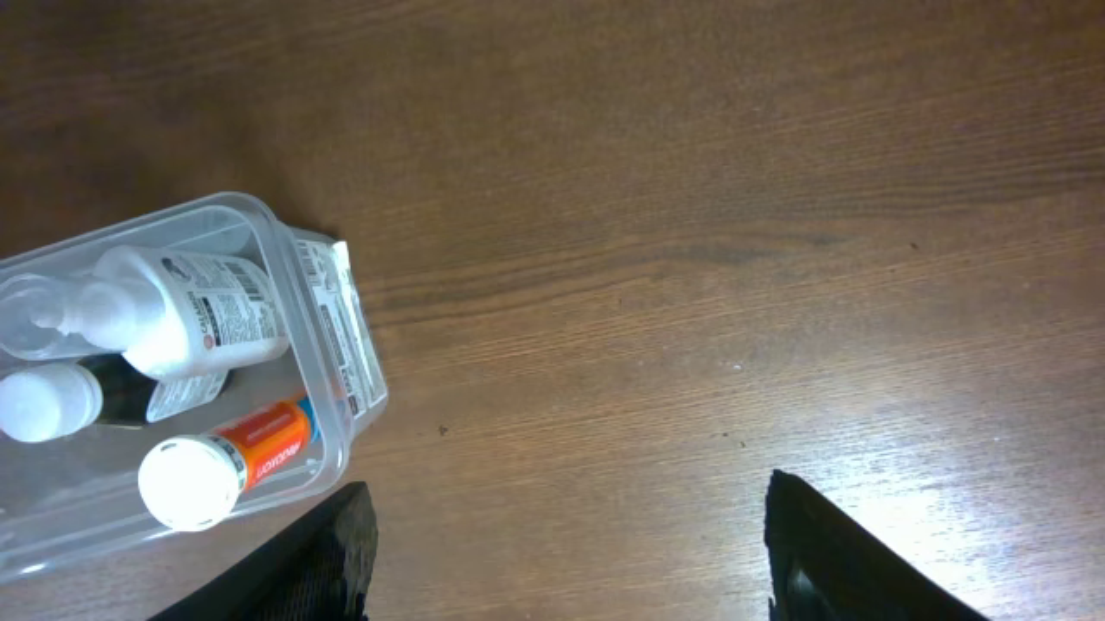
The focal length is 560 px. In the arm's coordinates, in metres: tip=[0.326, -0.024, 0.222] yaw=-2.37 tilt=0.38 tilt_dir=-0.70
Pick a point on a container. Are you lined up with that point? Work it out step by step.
Container: pixel (75, 516)
Where the gripper would land: (565, 347)
Gap right in the image ~ -0.309 m
Gap up in the image ~ -0.111 m
Image right, in the arm's axes = (cos(yaw), sin(yaw)) = (cos(-2.37), sin(-2.37)) = (-0.717, -0.697)
Image up, in the arm's axes = (-sin(yaw), cos(yaw)) = (0.697, -0.717)
Move = gap right * image right + gap up * image up = -0.309 * (-0.717, -0.697) + (-0.111) * (0.697, -0.717) = (0.144, 0.295) m
New position = tip + move = (0.326, -0.024) + (0.144, 0.295) = (0.470, 0.271) m
Distance to move = sqrt(0.144**2 + 0.295**2) = 0.328 m
Lined up (within 0.02 m)? 0.328 >= 0.02, so no
